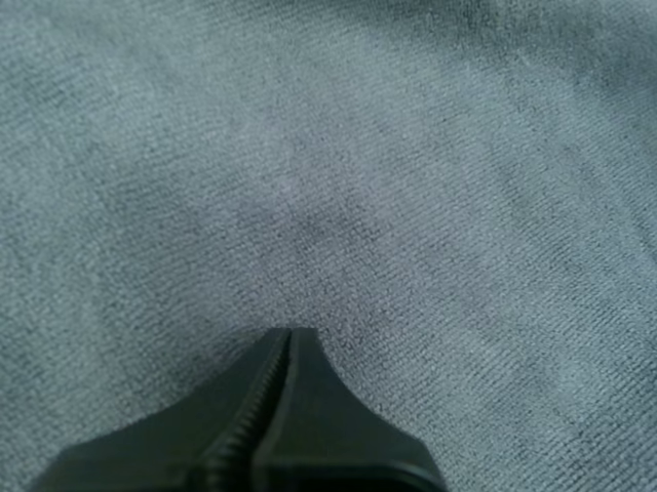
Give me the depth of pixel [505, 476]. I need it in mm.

About 185 mm.

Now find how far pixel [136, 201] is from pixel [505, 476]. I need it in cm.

About 20.6 cm.

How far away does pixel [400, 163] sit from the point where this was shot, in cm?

About 19.3 cm.

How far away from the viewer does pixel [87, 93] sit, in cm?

About 16.3 cm.

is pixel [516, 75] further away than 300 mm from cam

No.

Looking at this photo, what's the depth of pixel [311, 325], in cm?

About 17.0 cm.

